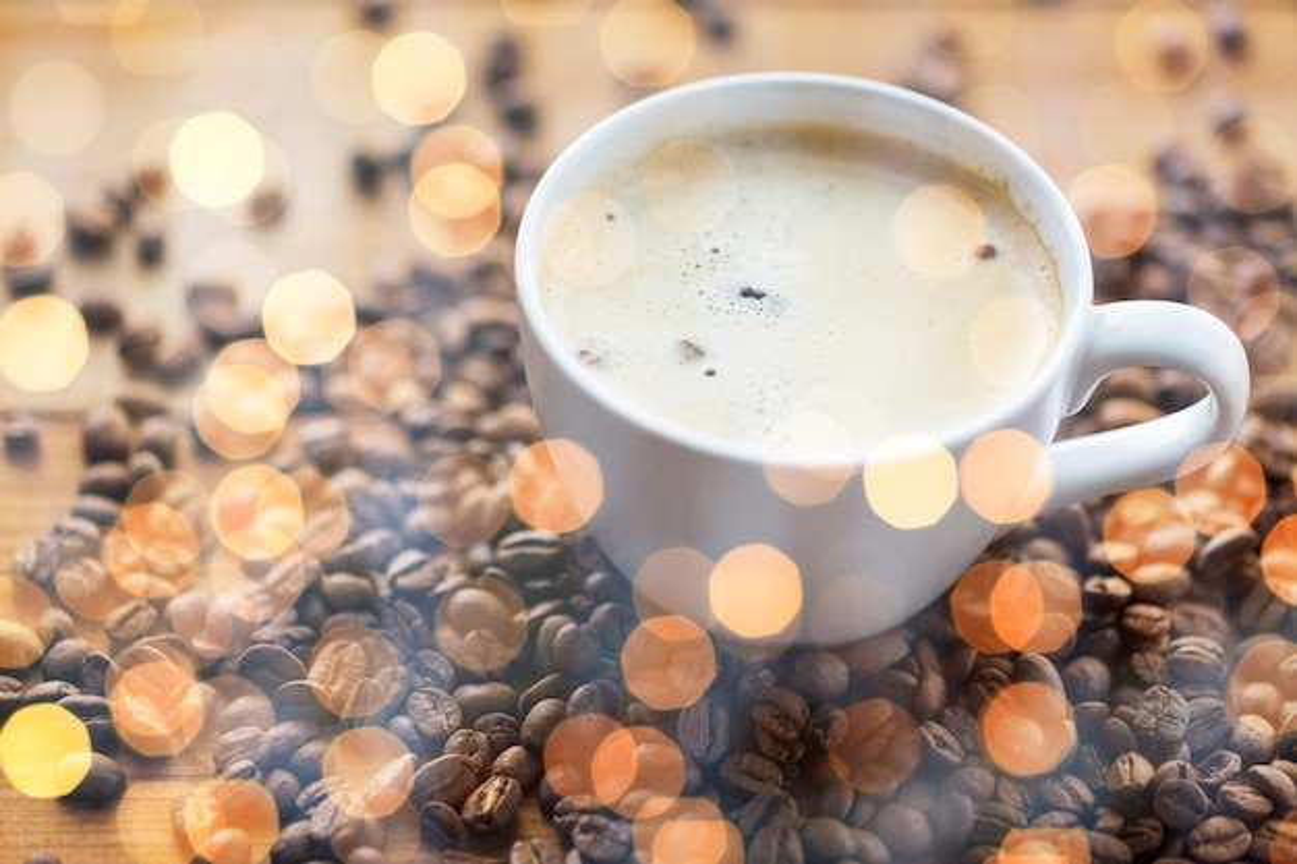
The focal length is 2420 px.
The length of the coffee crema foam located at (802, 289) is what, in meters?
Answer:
0.081 m.
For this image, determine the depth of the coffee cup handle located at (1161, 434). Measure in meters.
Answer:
0.371 m.
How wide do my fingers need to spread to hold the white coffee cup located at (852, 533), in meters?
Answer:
0.105 m.
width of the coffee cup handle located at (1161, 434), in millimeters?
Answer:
26 mm.
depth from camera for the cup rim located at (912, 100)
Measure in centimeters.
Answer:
39.4 cm.
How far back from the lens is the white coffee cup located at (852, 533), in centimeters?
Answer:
35.2 cm.
